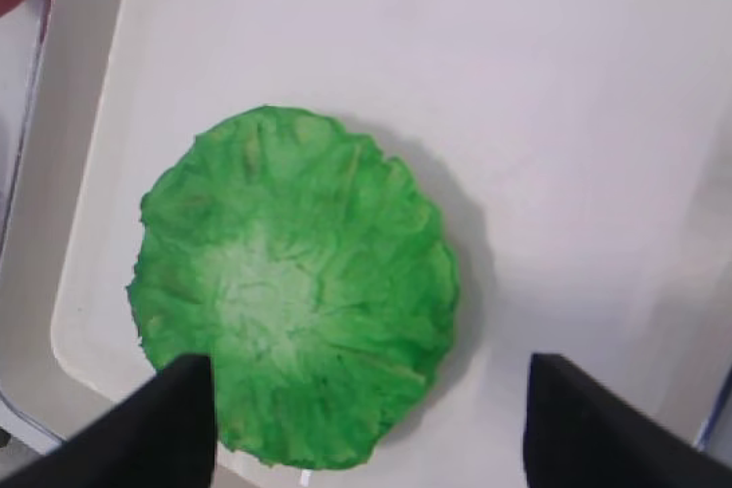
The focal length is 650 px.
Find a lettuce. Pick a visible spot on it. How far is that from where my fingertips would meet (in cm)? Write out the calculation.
Where the fingertips would meet: pixel (368, 396), depth ≈ 12.2 cm
Lettuce: pixel (294, 284), depth ≈ 20.3 cm
Ahead = object depth − fingertip depth = 20.3 − 12.2 = 8.1 cm
Right of the fingertips ≈ -2.3 cm
Down from the fingertips ≈ -1.8 cm
Total distance = √(ahead² + right² + down²) = √(8.1² + (-2.3)² + (-1.8)²) = 8.6 cm
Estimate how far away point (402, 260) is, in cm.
19.3
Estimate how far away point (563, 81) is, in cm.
19.6
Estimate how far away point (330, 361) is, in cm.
20.1
